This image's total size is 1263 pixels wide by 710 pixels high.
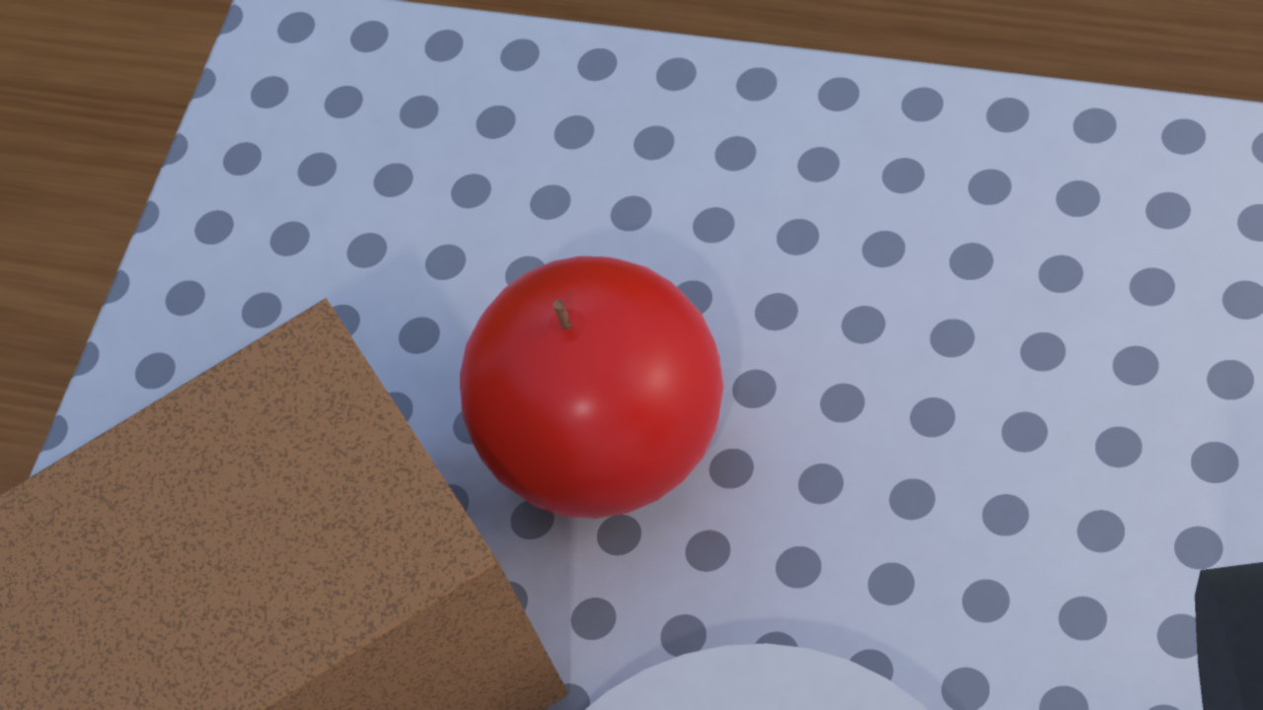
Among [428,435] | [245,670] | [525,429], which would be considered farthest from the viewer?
[428,435]

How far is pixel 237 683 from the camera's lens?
21.59 inches

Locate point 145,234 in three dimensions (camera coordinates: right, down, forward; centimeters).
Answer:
(-14.0, -3.5, 71.5)

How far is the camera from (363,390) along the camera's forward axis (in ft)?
1.905

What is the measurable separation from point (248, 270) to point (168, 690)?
181 millimetres

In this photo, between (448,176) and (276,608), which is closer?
(276,608)

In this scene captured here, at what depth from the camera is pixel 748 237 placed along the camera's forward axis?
0.677 m

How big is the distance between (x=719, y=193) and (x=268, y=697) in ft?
0.695

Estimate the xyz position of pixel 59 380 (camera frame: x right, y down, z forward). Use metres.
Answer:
(-0.388, 0.017, 1.689)

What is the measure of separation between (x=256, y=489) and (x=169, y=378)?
0.414 feet

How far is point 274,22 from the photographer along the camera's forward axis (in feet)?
2.447

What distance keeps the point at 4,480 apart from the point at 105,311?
99.4 centimetres

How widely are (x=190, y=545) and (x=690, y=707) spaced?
122mm

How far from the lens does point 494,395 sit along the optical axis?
23.79 inches

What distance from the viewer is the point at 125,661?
1.825ft

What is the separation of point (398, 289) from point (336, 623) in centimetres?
15.9

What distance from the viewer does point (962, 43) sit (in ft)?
5.548

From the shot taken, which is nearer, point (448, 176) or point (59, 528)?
point (59, 528)

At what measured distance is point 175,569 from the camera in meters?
0.566

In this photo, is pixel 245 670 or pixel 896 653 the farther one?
pixel 896 653

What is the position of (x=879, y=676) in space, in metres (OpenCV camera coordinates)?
(0.058, 0.075, 0.581)

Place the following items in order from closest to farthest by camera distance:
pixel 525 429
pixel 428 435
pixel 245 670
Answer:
pixel 245 670 < pixel 525 429 < pixel 428 435

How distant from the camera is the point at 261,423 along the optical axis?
58.1 centimetres
